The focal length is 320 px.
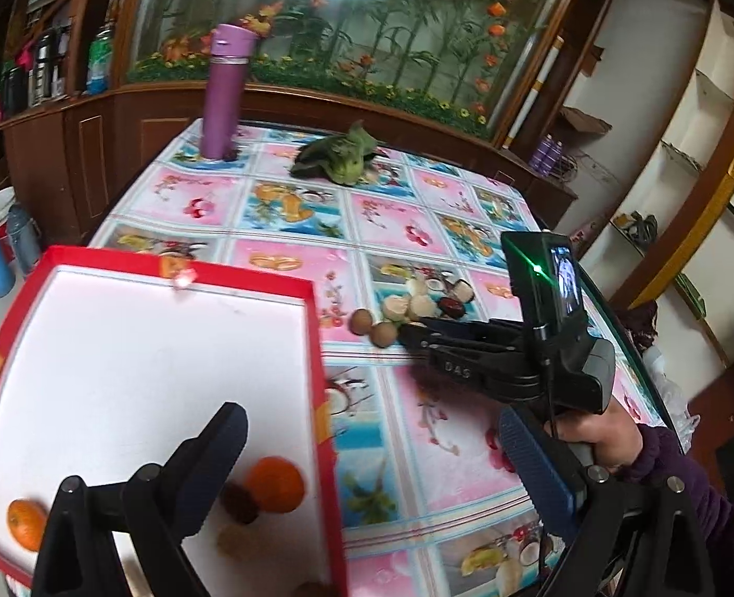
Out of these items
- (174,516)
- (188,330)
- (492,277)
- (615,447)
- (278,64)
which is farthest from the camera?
(278,64)

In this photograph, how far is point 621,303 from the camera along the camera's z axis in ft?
3.820

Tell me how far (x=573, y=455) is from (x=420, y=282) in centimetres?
29.6

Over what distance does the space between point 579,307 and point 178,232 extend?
37.3cm

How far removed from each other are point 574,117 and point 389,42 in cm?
105.0

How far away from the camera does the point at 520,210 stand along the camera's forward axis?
0.674 meters

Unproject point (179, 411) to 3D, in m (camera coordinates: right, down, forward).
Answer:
(-0.123, 0.072, 0.174)

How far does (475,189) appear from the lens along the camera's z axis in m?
0.647

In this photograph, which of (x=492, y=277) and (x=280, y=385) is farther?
(x=492, y=277)

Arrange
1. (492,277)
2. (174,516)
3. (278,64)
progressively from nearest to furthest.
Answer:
(174,516) < (492,277) < (278,64)

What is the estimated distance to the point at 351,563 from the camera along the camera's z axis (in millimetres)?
143

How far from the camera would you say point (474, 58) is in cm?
112.6

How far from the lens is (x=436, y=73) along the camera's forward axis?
3.872ft

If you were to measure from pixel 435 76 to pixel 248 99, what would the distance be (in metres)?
0.826

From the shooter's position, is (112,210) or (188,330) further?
(112,210)

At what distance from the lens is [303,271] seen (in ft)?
1.033

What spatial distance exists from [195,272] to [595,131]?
1938 millimetres

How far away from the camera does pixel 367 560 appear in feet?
0.484

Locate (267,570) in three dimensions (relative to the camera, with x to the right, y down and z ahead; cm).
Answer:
(-5.7, 15.1, 12.4)

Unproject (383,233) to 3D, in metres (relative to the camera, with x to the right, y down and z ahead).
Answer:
(0.021, -0.084, 0.410)

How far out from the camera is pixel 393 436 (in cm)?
21.9

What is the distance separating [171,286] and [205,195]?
0.583ft

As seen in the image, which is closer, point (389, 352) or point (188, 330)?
point (188, 330)
